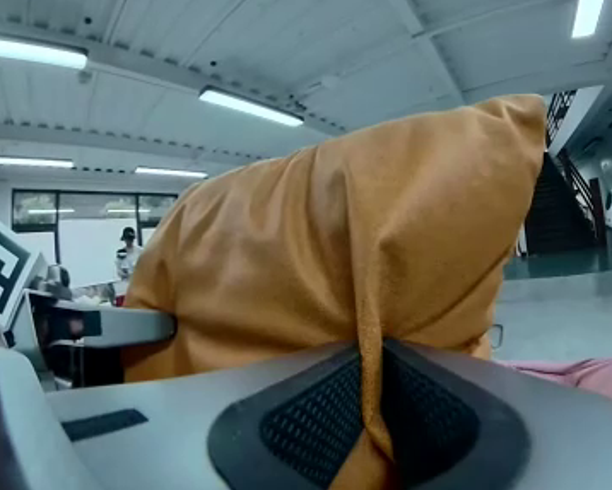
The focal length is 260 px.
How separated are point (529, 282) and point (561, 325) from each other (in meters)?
0.875

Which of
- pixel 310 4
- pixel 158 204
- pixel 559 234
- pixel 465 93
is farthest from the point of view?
pixel 158 204

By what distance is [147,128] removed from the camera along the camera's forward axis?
319.5cm

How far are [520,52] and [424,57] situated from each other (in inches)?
41.32

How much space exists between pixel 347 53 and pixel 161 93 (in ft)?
6.523

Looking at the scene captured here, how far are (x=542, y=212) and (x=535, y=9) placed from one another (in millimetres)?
4231

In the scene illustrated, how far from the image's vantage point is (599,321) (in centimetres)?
135.7

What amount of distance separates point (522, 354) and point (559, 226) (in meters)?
3.787

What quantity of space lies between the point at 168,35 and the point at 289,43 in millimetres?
997

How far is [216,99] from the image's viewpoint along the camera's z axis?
6.964ft

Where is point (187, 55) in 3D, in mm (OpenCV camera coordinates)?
(-1140, -1579, 1919)

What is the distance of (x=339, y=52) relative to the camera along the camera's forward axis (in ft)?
6.426

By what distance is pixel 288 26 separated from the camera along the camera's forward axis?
5.397 ft

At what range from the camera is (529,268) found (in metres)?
2.773

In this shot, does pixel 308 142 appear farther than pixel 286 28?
Yes

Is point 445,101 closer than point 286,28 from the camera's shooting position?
No

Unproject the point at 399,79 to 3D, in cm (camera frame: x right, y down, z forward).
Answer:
(94.8, -183.8, 234.9)

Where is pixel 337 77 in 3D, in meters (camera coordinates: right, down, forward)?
(0.211, -1.464, 1.980)

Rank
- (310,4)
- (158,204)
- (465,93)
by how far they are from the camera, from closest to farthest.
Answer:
(310,4) < (465,93) < (158,204)

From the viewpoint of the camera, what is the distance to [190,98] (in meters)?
2.607

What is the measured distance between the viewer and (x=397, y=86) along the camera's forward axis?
8.146 ft

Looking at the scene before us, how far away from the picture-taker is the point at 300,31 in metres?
1.705

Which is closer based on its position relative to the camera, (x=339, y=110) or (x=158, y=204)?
(x=339, y=110)
